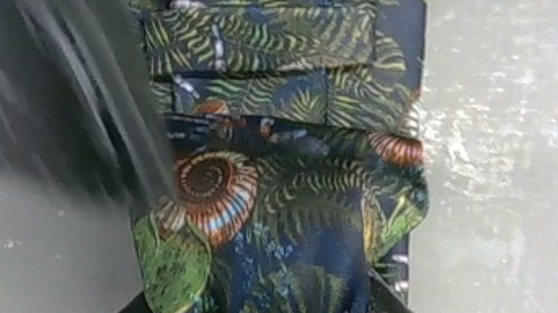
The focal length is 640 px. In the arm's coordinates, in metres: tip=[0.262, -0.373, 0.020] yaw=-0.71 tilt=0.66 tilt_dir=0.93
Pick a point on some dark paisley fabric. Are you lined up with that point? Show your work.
Dark paisley fabric: pixel (255, 260)
Where the gripper would land if lowered straight down: (270, 273)
Error right in the picture ≈ 0.000 m
Error up in the picture ≈ 0.014 m
Picture right, in the arm's axes = (cos(yaw), sin(yaw)) = (cos(-0.71), sin(-0.71)) = (0.758, -0.652)
Picture up, in the arm's axes = (-sin(yaw), cos(yaw)) = (0.652, 0.758)
Move = error right × picture right + error up × picture up = 0.000 × (0.758, -0.652) + 0.014 × (0.652, 0.758) = (0.009, 0.011) m
New position = tip + move = (0.262, -0.373) + (0.009, 0.011) = (0.271, -0.362) m
Distance to move = √(0.009² + 0.011²) = 0.014 m
Lined up (within 0.02 m)? 0.014 < 0.02, so yes
